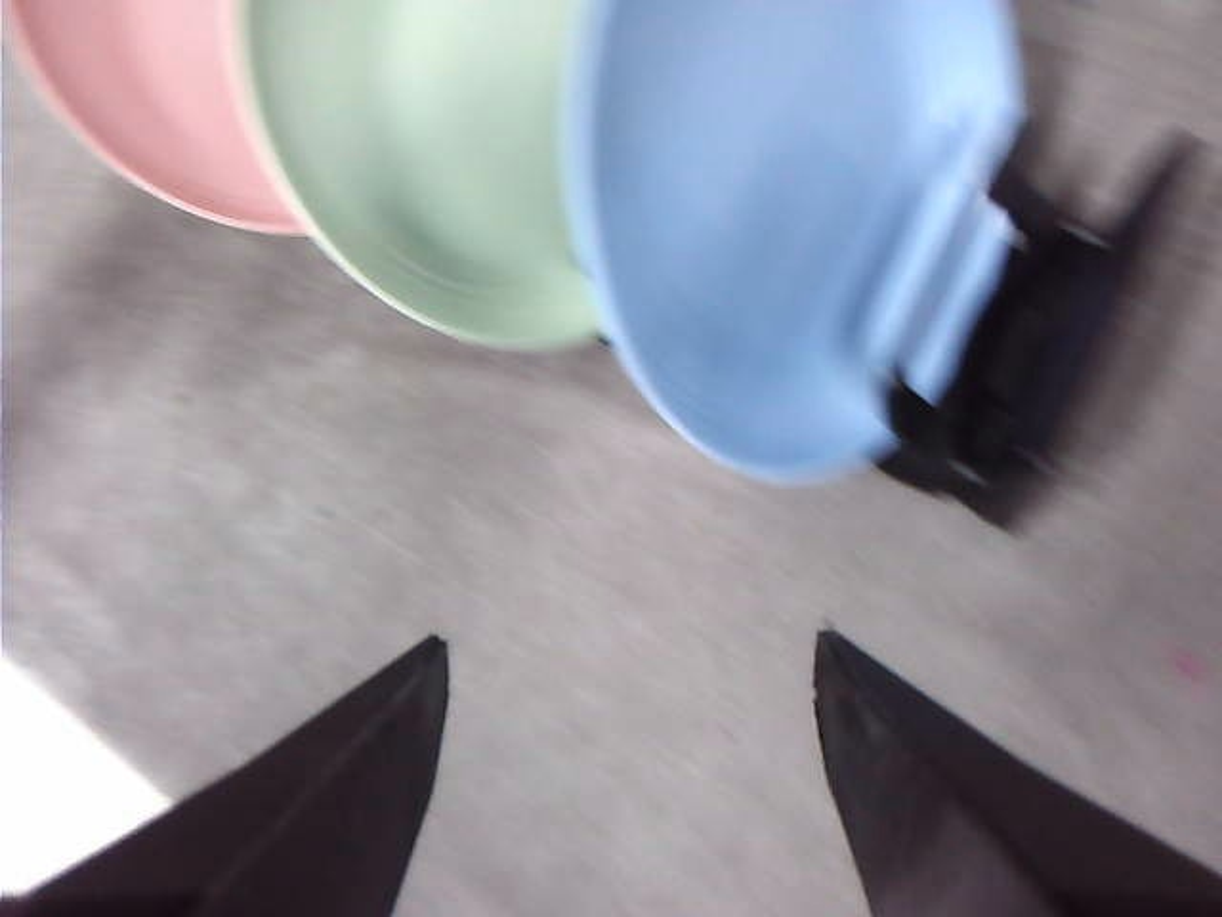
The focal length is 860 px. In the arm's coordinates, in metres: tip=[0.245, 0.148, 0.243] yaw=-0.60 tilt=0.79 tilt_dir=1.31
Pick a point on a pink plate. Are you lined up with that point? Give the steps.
Pink plate: at (144, 98)
Going straight down, the gripper lands at: (812, 741)
Gap right in the image ≈ -0.256 m
Gap up in the image ≈ 0.263 m
Image right, in the arm's axes = (cos(yaw), sin(yaw)) = (cos(-0.60), sin(-0.60)) = (0.825, -0.565)
Image up, in the arm's axes = (-sin(yaw), cos(yaw)) = (0.565, 0.825)
Move = gap right * image right + gap up * image up = -0.256 * (0.825, -0.565) + 0.263 * (0.565, 0.825) = (-0.063, 0.362) m
Target = tip + move = (0.245, 0.148) + (-0.063, 0.362) = (0.182, 0.510) m
Distance to move = sqrt((-0.063)^2 + 0.362^2) = 0.367 m
Lined up (within 0.02 m)? 0.367 >= 0.02, so no
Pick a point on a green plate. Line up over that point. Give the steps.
Green plate: at (411, 155)
Going straight down, the gripper lands at: (812, 741)
Gap right in the image ≈ -0.125 m
Gap up in the image ≈ 0.210 m
Image right, in the arm's axes = (cos(yaw), sin(yaw)) = (cos(-0.60), sin(-0.60)) = (0.825, -0.565)
Image up, in the arm's axes = (-sin(yaw), cos(yaw)) = (0.565, 0.825)
Move = gap right * image right + gap up * image up = -0.125 * (0.825, -0.565) + 0.210 * (0.565, 0.825) = (0.016, 0.244) m
Target = tip + move = (0.245, 0.148) + (0.016, 0.244) = (0.261, 0.392) m
Distance to move = sqrt(0.016^2 + 0.244^2) = 0.245 m
Lined up before the move (within 0.02 m)? 0.245 >= 0.02, so no
